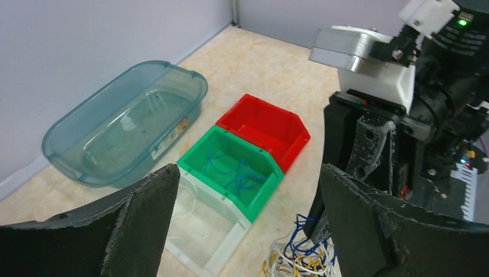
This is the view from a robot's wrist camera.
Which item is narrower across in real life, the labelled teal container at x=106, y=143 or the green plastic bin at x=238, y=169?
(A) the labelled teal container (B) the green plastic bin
(B) the green plastic bin
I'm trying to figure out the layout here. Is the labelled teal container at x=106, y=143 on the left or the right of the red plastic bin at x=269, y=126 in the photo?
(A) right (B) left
(B) left
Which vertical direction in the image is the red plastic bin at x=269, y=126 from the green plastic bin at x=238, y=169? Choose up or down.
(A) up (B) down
(A) up
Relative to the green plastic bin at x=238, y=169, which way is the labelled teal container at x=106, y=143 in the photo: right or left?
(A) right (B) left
(B) left
